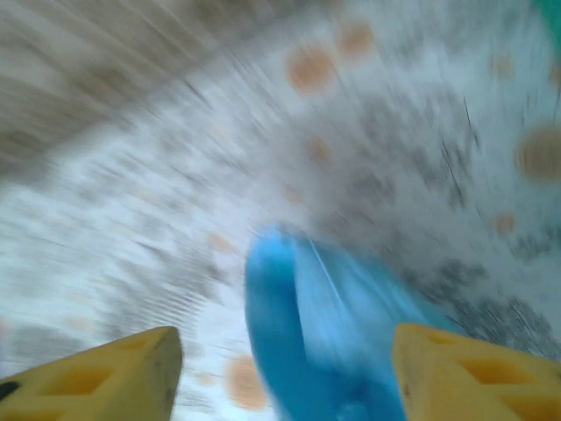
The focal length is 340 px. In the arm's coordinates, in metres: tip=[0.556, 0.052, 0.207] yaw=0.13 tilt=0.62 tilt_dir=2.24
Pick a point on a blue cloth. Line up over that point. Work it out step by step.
Blue cloth: at (326, 307)
Spot straight below the gripper: (359, 279)
Offset right in the image ≈ -0.022 m
Offset up in the image ≈ -0.019 m
Image right, in the arm's axes = (cos(yaw), sin(yaw)) = (cos(0.13), sin(0.13)) = (0.992, 0.130)
Image up, in the arm's axes = (-sin(yaw), cos(yaw)) = (-0.130, 0.992)
Move = offset right · image right + offset up · image up = -0.022 · (0.992, 0.130) + (-0.019) · (-0.130, 0.992) = (-0.019, -0.022) m
Target = tip + move = (0.556, 0.052) + (-0.019, -0.022) = (0.537, 0.030) m
Length of the move = √((-0.019)² + (-0.022)²) = 0.029 m
Already lined up (within 0.02 m)? 0.029 ≥ 0.02, so no
